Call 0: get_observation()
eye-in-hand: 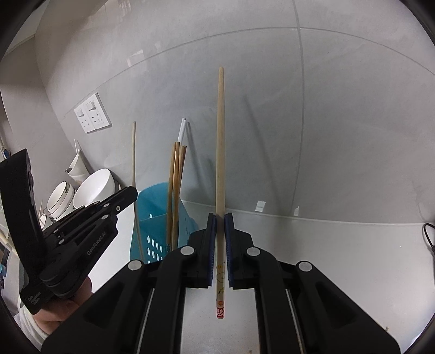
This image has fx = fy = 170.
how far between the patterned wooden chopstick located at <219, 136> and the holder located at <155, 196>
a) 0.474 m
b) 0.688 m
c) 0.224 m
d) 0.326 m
c)
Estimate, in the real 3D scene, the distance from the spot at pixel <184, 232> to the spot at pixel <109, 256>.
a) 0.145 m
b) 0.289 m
b)
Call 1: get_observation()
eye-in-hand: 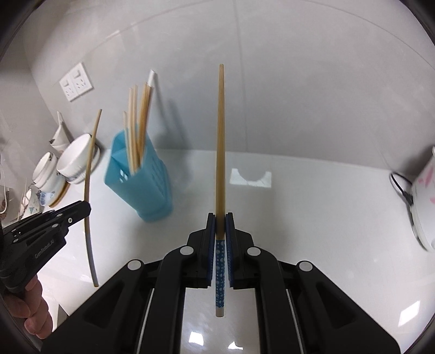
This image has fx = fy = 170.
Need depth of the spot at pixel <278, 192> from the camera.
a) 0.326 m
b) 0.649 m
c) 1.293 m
a)
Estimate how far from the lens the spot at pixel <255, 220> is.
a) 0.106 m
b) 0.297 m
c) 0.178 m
b)
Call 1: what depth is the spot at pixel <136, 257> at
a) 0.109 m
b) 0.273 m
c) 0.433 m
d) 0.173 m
b)
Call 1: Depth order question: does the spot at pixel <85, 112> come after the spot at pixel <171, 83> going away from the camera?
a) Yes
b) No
a)
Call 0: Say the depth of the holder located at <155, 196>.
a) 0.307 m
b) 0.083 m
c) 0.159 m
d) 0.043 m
a)
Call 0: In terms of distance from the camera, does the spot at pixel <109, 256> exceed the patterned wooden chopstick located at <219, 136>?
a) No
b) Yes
b)
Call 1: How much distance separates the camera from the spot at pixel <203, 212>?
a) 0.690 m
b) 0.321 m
b)
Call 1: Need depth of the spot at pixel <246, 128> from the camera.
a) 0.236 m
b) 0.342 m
b)
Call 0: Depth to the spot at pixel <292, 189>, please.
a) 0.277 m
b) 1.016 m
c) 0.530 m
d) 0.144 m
a)
